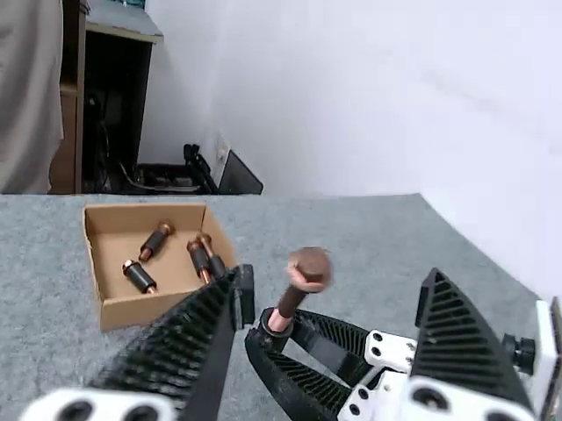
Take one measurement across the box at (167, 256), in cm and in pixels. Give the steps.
Physical size ≈ 16.1 cm
Endpoints: (91, 269), (230, 246)
Apparent size = sqrt((230 - 91)^2 + (269 - 246)^2) = 141 px
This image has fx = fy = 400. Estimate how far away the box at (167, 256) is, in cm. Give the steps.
Depth = focal length * physical size / apparent size = 400 * 16.1 / 141 = 45.7 cm
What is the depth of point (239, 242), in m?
0.58
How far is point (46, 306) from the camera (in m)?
0.41
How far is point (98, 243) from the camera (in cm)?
48.8
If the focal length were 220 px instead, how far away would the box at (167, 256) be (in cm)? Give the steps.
Depth = focal length * physical size / apparent size = 220 * 16.1 / 141 = 25.1 cm
